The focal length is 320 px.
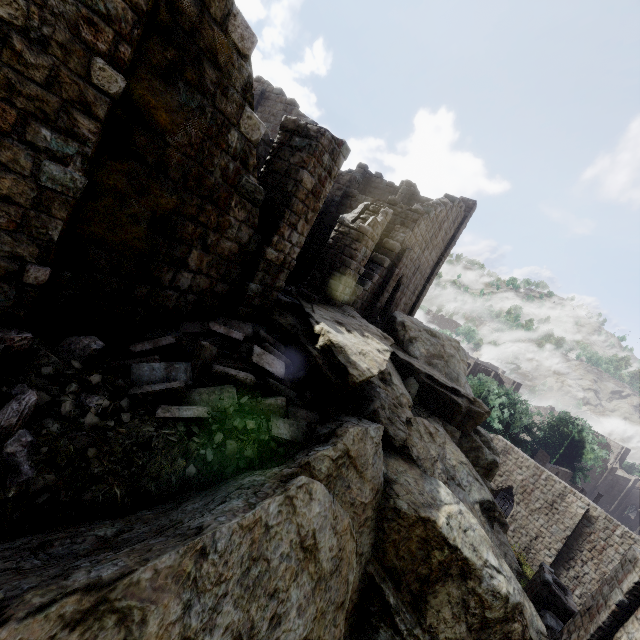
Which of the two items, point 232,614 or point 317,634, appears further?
point 317,634

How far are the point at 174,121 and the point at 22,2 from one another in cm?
199

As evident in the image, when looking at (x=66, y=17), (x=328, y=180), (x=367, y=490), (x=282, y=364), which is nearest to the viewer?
(x=66, y=17)

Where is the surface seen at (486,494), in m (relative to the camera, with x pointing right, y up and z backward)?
(5.34, -5.60, -10.27)

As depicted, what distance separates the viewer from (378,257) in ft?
51.6

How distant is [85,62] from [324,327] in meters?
6.42

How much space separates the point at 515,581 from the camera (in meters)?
6.78

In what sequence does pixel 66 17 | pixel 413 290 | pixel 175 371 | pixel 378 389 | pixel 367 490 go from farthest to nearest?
pixel 413 290 → pixel 378 389 → pixel 367 490 → pixel 175 371 → pixel 66 17

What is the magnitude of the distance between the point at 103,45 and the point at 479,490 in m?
13.2

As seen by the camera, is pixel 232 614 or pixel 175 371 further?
pixel 175 371

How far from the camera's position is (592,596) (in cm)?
980

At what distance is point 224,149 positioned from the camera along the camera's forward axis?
596 centimetres

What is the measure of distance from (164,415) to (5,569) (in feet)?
7.73

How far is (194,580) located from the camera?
2.80 metres

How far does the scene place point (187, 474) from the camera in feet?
15.0

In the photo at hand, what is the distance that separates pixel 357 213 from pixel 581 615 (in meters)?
15.0

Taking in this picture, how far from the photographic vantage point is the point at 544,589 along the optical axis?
518 inches

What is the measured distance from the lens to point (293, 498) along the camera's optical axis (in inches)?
154

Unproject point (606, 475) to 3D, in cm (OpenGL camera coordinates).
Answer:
(5632, -3057, -6291)

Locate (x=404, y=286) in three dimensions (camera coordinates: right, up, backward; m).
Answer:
(5.54, 2.20, -20.98)

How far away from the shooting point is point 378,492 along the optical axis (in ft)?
22.1

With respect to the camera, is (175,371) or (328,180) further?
(328,180)

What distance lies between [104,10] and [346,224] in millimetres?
9147
